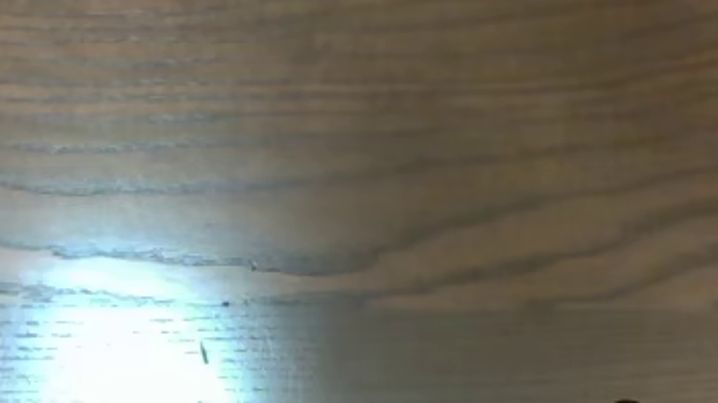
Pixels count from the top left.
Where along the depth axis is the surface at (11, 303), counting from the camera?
The surface at (11, 303) sits about 25.6 cm away.

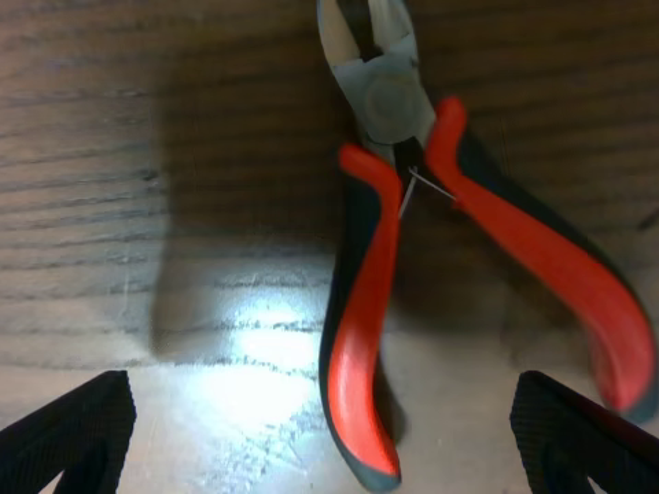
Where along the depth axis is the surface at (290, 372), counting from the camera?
The surface at (290, 372) sits about 10.7 cm away.

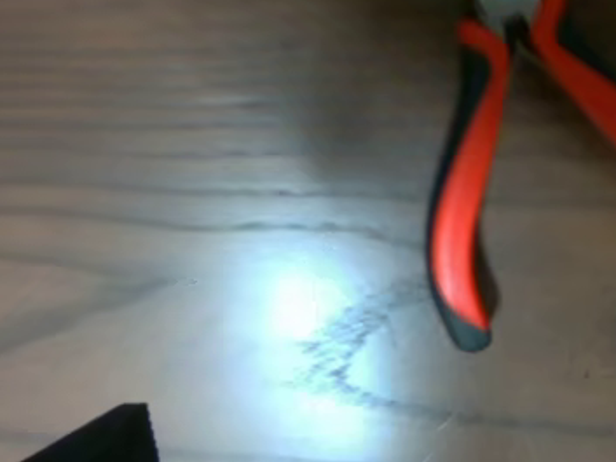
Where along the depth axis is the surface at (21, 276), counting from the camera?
The surface at (21, 276) sits about 17.4 cm away.

